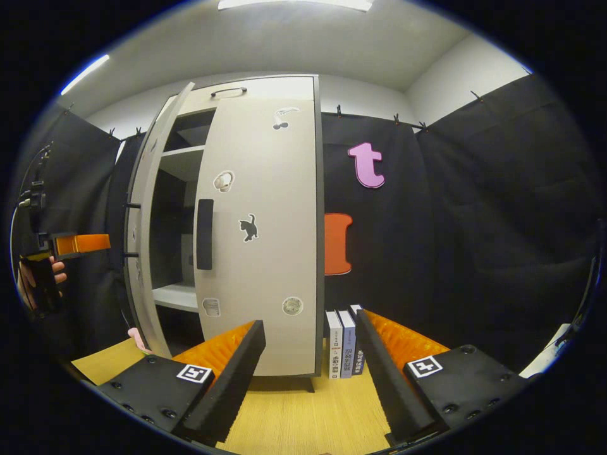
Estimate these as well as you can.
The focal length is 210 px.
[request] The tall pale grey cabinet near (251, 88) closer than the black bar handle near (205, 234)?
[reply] no
